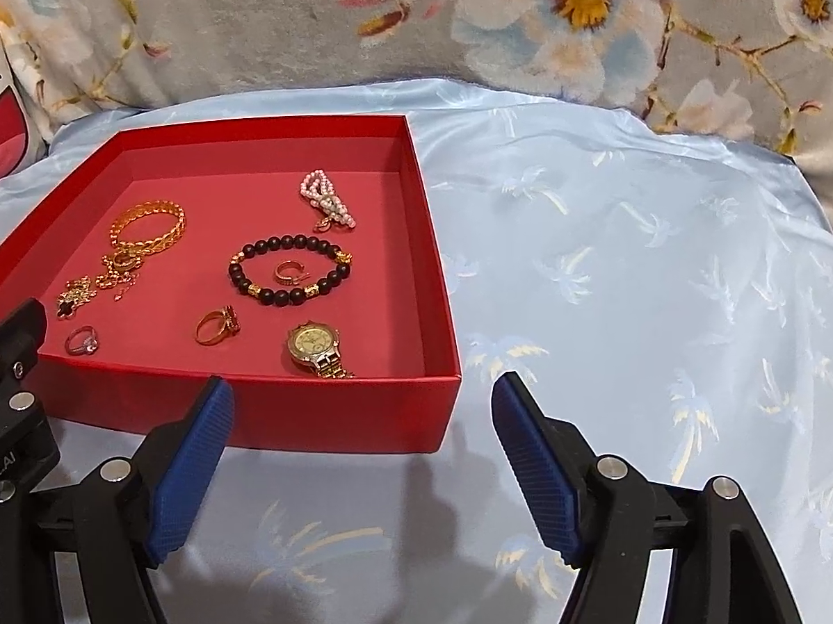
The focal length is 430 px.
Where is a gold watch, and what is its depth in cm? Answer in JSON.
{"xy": [311, 344], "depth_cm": 18.5}
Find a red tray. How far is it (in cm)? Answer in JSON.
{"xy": [234, 174], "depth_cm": 33.7}
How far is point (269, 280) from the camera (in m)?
0.237
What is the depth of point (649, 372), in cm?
17.7
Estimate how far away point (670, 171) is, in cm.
31.0
